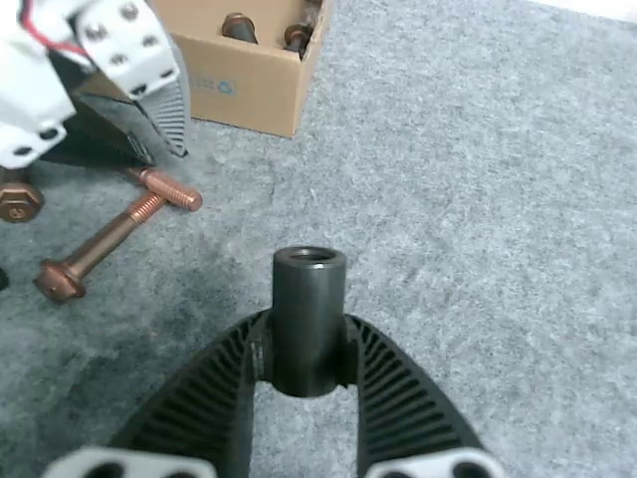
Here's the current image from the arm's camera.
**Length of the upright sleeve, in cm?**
3.9 cm

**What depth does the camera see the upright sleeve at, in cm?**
11.0 cm

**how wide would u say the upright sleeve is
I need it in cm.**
1.8 cm

